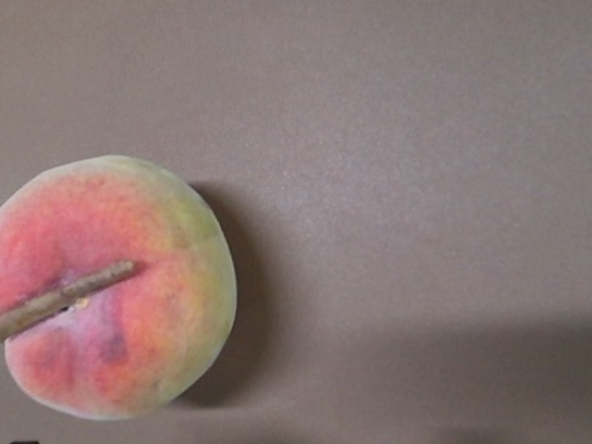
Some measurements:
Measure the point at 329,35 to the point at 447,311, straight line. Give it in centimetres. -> 10.4 centimeters.
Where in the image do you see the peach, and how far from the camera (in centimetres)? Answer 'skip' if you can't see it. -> 108,287, 15.3 centimeters
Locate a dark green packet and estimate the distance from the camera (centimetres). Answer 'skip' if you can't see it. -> skip
